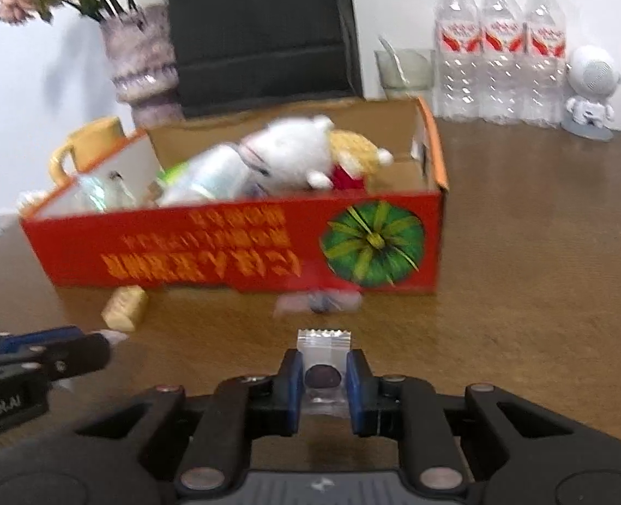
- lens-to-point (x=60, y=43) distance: 26.8 inches.
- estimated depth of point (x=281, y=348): 8.9 inches.
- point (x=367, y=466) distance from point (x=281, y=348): 3.5 inches.
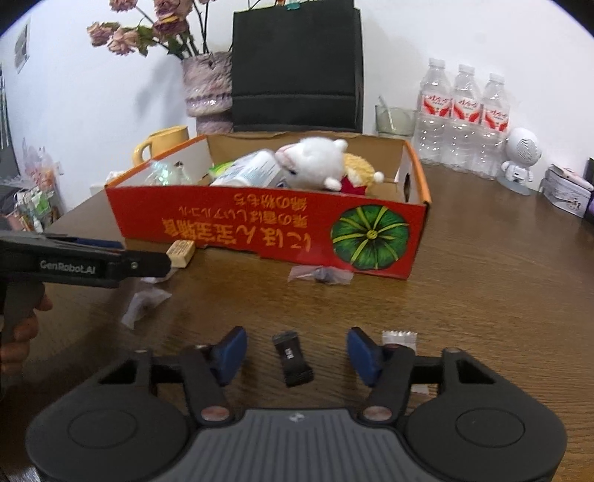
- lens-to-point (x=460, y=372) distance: 3.0 inches.
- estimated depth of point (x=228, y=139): 16.4 inches.
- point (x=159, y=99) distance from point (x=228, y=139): 19.7 inches.
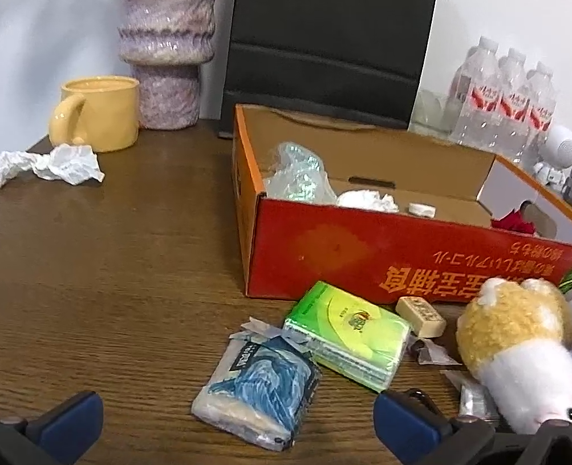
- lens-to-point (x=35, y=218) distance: 12.4 inches.
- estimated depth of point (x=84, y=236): 11.9 inches.
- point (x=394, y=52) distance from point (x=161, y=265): 16.8 inches.
